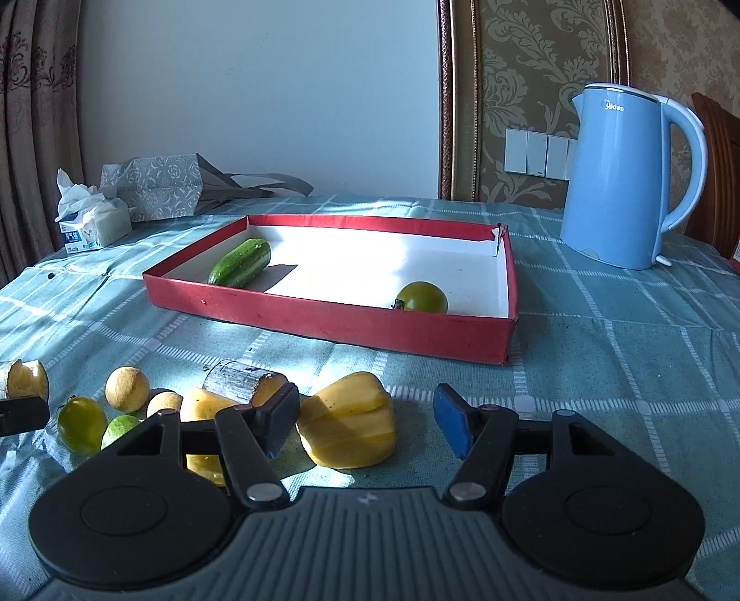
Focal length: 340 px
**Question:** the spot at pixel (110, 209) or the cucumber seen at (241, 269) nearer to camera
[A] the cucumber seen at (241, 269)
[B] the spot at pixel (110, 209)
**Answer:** [A] the cucumber seen at (241, 269)

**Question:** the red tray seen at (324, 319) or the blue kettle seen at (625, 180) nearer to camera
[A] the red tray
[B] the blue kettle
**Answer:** [A] the red tray

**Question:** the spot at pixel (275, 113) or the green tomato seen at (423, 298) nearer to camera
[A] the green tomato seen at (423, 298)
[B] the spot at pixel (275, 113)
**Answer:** [A] the green tomato seen at (423, 298)

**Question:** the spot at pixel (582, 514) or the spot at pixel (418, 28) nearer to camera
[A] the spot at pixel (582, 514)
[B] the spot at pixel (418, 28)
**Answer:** [A] the spot at pixel (582, 514)

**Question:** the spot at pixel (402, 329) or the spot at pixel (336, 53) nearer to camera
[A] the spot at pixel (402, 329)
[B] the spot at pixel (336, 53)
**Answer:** [A] the spot at pixel (402, 329)

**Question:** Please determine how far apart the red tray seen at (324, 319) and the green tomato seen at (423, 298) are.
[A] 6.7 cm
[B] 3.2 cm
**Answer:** [A] 6.7 cm

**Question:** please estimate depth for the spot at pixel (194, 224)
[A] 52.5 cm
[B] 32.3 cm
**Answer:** [A] 52.5 cm

